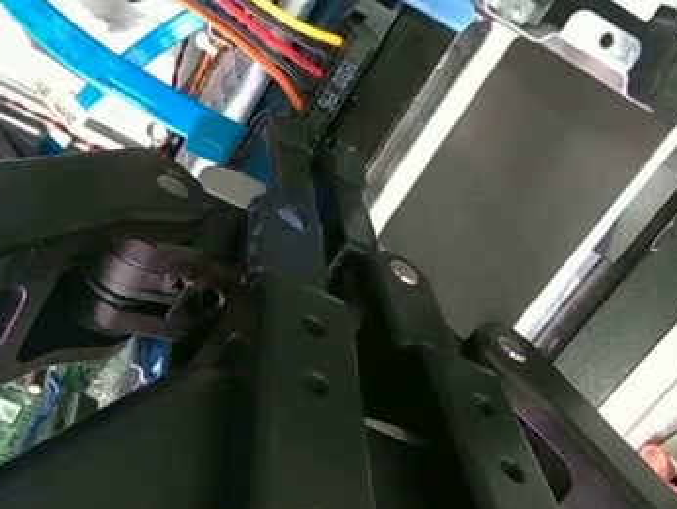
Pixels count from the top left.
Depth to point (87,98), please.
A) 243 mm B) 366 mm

A

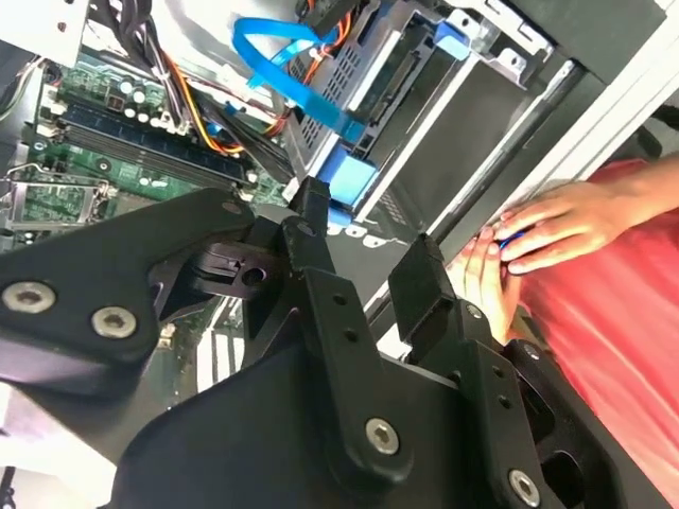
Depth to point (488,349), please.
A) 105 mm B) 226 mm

A

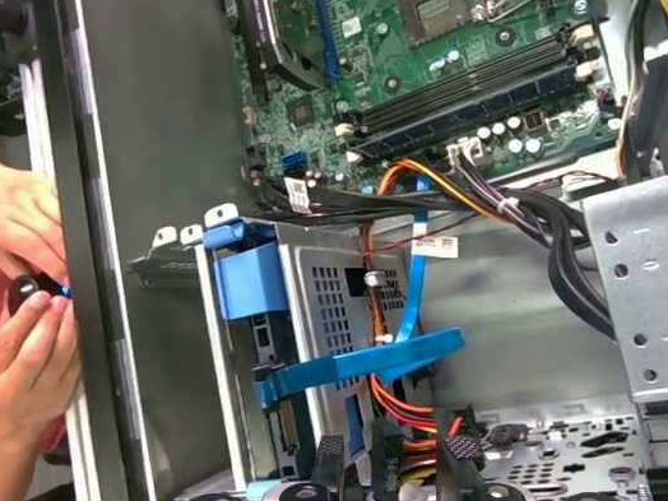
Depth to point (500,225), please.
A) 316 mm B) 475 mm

A

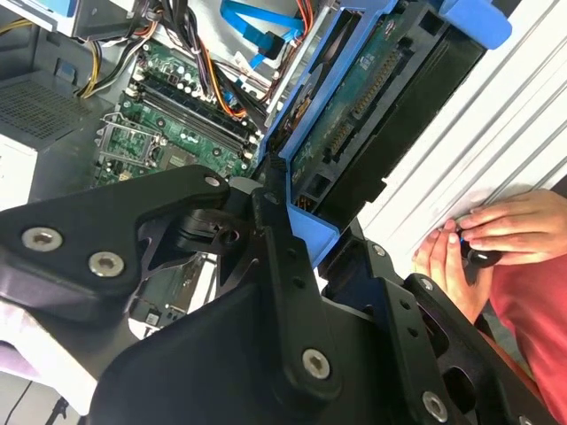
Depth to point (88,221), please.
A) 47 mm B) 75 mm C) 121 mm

B

